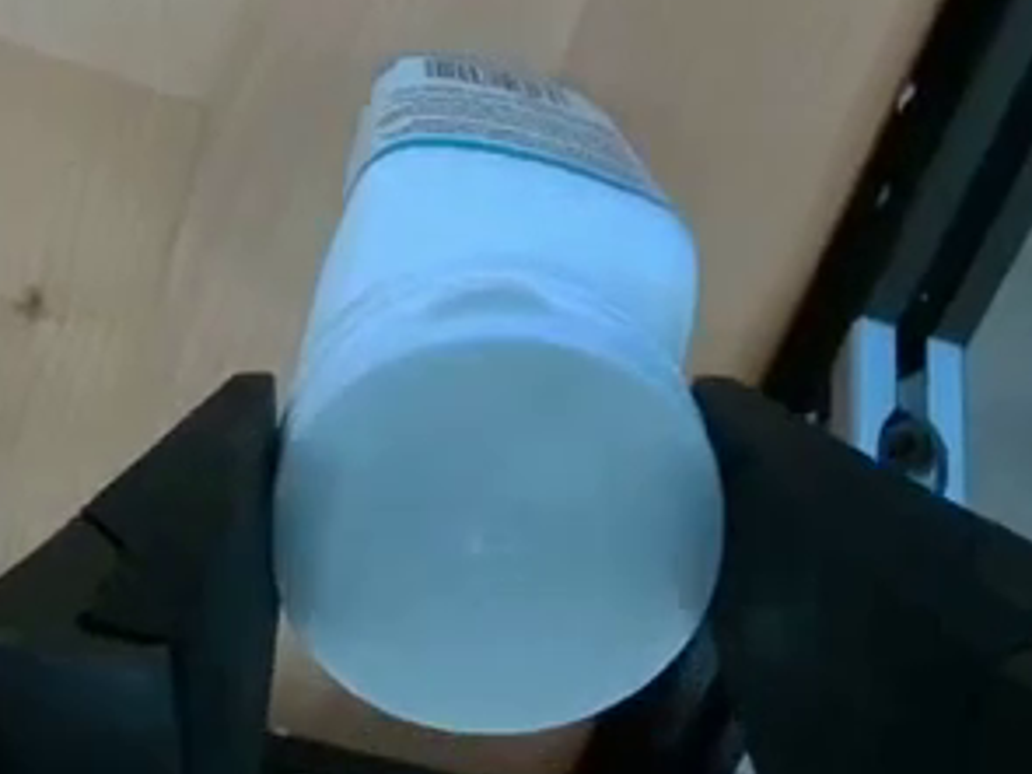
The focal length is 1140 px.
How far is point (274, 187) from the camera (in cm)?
19.0
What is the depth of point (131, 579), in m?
0.068
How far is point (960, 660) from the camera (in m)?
0.060
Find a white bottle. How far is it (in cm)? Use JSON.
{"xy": [498, 481], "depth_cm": 8.6}
